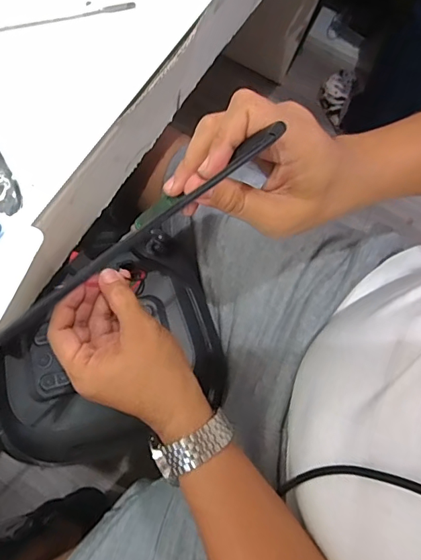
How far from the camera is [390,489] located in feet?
1.000

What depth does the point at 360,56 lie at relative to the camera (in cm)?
130.5

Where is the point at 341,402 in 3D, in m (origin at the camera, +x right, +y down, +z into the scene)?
(0.089, 0.082, 0.347)

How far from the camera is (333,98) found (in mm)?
1251

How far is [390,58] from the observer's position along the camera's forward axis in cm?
97.3

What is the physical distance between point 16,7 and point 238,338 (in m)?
0.388

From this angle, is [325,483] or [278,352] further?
[278,352]

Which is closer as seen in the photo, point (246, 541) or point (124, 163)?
point (246, 541)

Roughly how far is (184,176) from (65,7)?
20.6 centimetres

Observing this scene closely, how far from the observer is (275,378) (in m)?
0.444

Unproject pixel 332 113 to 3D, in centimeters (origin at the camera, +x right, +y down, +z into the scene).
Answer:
(33.1, -46.7, 125.1)

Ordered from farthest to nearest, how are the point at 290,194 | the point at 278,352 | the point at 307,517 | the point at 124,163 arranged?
the point at 278,352 > the point at 124,163 > the point at 307,517 > the point at 290,194

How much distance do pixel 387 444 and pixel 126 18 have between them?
1.236ft

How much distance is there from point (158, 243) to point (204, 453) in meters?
0.236

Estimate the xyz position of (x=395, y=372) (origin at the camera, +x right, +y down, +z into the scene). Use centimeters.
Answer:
(11.9, 5.8, 32.7)

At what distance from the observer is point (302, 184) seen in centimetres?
28.0

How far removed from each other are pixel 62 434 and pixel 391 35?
94.4 centimetres

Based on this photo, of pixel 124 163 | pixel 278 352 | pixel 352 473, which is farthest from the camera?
pixel 278 352

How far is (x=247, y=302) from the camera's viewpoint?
50.5 cm

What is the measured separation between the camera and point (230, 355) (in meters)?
0.517

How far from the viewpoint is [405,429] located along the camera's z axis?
1.025ft

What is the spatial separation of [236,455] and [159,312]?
0.158 metres

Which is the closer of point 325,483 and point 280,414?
point 325,483
